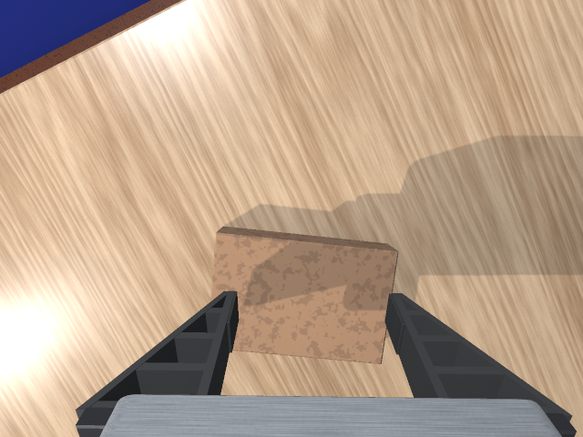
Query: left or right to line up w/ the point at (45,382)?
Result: The answer is left.
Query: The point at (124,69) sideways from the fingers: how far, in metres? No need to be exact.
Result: Approximately 0.09 m to the left.
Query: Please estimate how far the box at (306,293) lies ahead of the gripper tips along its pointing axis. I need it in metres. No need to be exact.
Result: Something like 0.01 m.
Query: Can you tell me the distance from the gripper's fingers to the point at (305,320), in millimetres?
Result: I'd put it at 15 mm.
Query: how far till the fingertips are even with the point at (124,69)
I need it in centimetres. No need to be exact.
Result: 6 cm along the approach axis.
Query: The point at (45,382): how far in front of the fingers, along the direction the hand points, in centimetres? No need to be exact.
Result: The point at (45,382): 1 cm.
